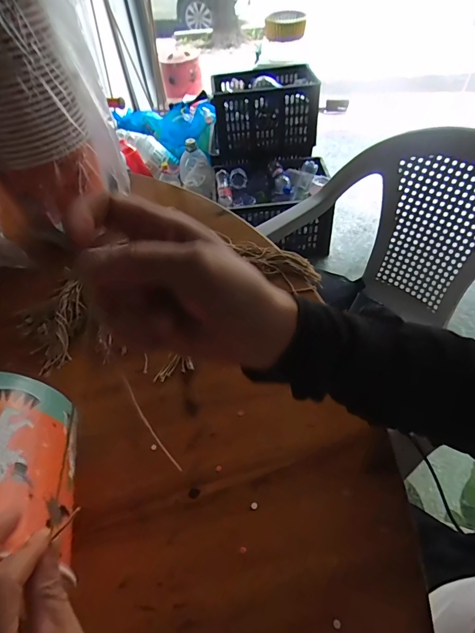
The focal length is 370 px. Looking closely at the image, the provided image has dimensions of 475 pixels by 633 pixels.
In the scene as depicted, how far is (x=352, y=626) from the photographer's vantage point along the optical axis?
0.271 metres

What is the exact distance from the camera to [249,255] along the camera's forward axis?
536 mm

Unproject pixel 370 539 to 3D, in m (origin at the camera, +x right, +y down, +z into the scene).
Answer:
(0.110, 0.184, 0.306)

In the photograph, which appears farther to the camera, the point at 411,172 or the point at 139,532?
the point at 411,172

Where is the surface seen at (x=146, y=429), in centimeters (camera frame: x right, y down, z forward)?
(-9.3, 11.6, 38.1)

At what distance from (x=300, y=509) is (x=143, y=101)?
2657 millimetres

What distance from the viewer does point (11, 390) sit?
11.23 inches

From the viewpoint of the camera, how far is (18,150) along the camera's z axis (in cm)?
46.8

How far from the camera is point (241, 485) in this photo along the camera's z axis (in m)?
0.343

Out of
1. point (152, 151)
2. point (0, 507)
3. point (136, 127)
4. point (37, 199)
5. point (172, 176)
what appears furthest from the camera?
point (136, 127)

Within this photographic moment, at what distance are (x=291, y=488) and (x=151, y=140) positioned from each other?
194.6cm

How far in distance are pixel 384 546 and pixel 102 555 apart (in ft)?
0.770

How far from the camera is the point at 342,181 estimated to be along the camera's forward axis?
0.946 m

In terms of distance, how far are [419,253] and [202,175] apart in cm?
102.3

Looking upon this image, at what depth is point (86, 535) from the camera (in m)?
0.325

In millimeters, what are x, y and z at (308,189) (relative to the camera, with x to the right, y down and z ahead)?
(288, -511, 1500)

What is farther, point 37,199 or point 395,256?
point 395,256

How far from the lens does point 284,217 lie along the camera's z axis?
863mm

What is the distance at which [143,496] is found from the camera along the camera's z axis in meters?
0.345

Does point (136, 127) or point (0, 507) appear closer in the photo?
point (0, 507)

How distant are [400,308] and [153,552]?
0.821m

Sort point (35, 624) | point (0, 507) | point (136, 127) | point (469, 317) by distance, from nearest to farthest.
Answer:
point (35, 624)
point (0, 507)
point (469, 317)
point (136, 127)

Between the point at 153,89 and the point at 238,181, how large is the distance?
1475mm
